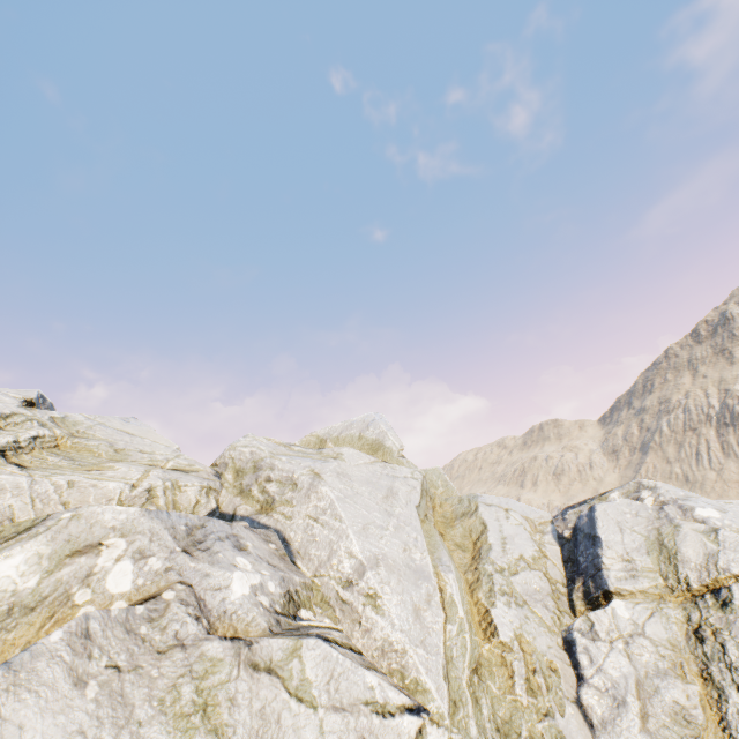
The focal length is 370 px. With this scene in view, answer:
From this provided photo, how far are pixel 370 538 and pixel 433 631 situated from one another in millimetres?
2426

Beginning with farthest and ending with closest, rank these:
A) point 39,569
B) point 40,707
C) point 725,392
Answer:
point 725,392, point 39,569, point 40,707

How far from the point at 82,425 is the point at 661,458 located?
8088cm

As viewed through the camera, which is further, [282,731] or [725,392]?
[725,392]

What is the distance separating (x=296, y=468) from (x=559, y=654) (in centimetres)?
827

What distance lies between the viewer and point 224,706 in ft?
19.5

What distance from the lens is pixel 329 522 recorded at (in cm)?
971

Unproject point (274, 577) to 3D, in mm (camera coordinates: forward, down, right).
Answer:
(8219, 4636, -2119)

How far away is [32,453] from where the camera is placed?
10.4 metres

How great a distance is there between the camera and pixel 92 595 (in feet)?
22.4

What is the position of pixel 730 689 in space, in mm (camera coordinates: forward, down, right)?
(7098, 6155, 6931)

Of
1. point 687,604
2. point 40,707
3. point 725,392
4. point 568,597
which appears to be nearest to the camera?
point 40,707

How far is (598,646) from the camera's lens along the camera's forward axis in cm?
859

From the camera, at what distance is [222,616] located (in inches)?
278

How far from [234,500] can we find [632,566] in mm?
11359

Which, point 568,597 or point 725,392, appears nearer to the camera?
point 568,597

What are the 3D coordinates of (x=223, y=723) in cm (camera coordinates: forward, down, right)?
(578, 554, -229)

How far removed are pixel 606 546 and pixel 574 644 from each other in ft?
9.61

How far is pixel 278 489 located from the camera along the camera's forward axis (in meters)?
11.1

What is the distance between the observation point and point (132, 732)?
5375 millimetres

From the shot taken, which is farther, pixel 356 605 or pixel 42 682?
pixel 356 605

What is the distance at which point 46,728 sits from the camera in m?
5.02

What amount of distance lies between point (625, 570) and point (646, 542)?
3.86 feet
